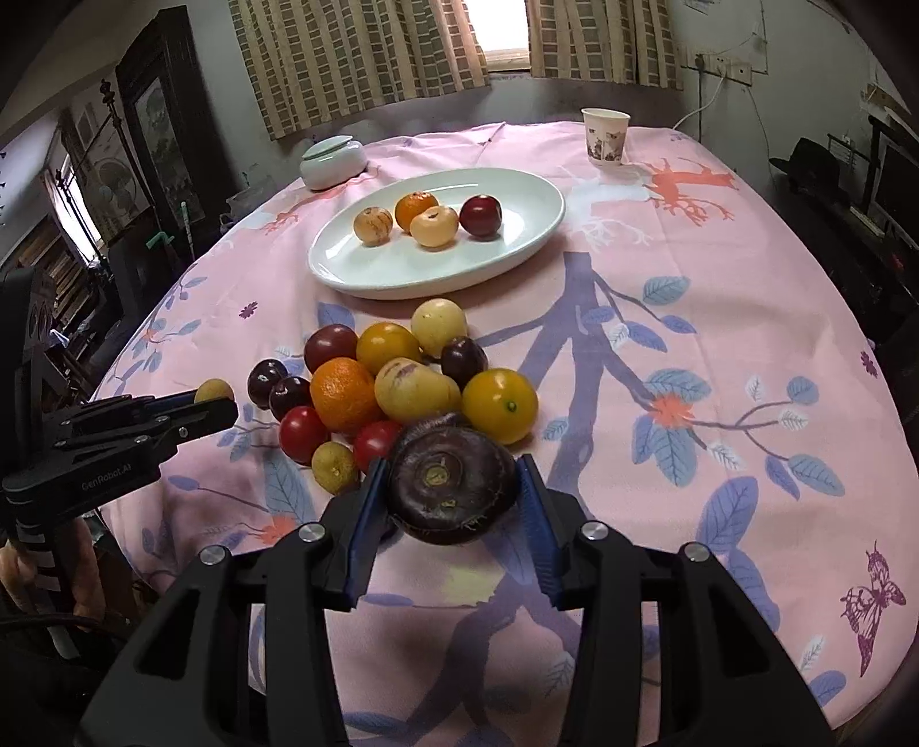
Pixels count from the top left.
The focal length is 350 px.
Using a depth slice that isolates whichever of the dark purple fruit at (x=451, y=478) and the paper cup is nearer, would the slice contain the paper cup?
no

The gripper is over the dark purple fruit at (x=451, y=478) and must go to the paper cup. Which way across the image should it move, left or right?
right

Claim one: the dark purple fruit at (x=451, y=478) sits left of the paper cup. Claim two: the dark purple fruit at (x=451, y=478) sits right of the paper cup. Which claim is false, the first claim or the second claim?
the second claim

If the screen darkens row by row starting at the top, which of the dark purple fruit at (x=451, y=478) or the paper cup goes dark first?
the paper cup

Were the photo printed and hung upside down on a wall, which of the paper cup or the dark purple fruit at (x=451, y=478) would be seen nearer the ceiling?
the dark purple fruit

